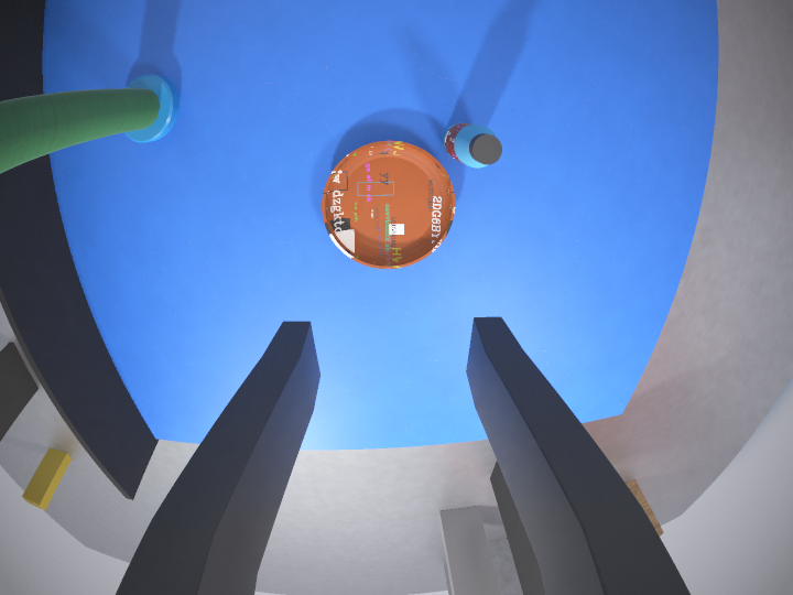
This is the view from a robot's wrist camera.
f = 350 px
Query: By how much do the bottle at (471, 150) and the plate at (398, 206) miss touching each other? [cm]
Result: 1.6
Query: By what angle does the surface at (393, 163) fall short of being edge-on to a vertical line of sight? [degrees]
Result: 90
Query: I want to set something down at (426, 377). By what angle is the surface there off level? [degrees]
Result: 0
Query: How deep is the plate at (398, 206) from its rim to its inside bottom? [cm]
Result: 1.5
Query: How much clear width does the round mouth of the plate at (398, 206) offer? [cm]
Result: 15.4
